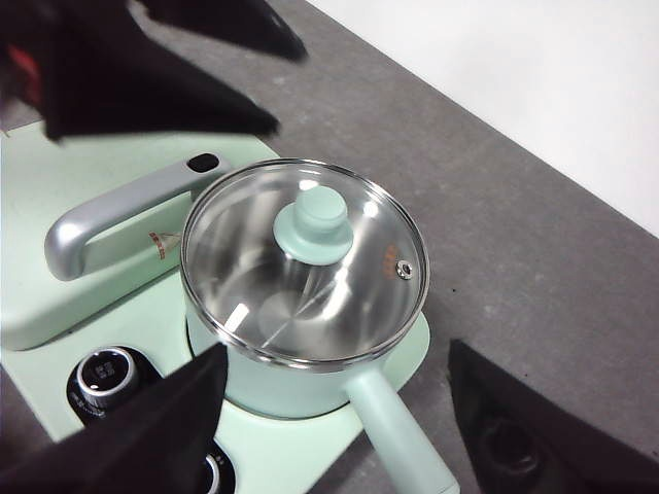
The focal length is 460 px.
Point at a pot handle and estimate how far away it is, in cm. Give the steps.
Location: (417, 470)
Edge pixels: (378, 452), (418, 425)
Apparent size = √((418 - 378)² + (452 - 425)²) = 48 px
Real size ≈ 2.7 cm
Distance from the camera = focal length × real size / apparent size = 460 × 2.7 / 48 = 25.9 cm
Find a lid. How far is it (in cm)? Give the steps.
Location: (305, 259)
Edge pixels: (183, 242), (426, 286)
Apparent size = √((426 - 183)² + (286 - 242)²) = 247 px
Real size ≈ 15.4 cm
Distance from the camera = focal length × real size / apparent size = 460 × 15.4 / 247 = 28.7 cm
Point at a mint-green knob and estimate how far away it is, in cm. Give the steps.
Location: (312, 228)
Edge pixels: (303, 192), (321, 265)
Apparent size = √((321 - 303)² + (265 - 192)²) = 75 px
Real size ≈ 4.3 cm
Distance from the camera = focal length × real size / apparent size = 460 × 4.3 / 75 = 26.4 cm
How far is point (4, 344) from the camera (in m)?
0.295
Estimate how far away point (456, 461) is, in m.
0.377
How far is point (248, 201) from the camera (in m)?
0.331
